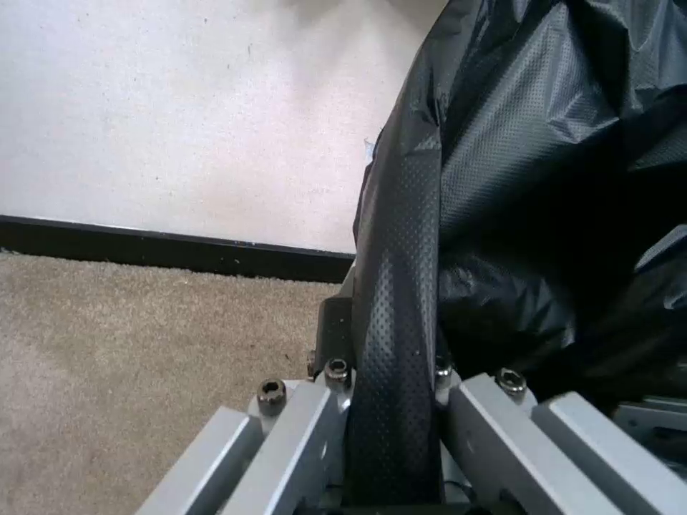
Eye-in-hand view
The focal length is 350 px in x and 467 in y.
In this image, the depth of the spot at 213,285 is roughly 58.7 centimeters.
In this image, the depth of the spot at 170,430 is roughly 44.3 centimeters.
In this image, the depth of the spot at 12,231 is roughly 51.2 centimeters.
In this image, the depth of the spot at 174,241 is roughly 56.0 centimeters.
In this image, the depth of the spot at 173,41 is roughly 41.8 centimeters.
In this image, the depth of the spot at 374,335 is roughly 10.6 centimeters.
The 3D distance between the spot at 374,335 and the spot at 12,231 comes to 64.9 centimeters.
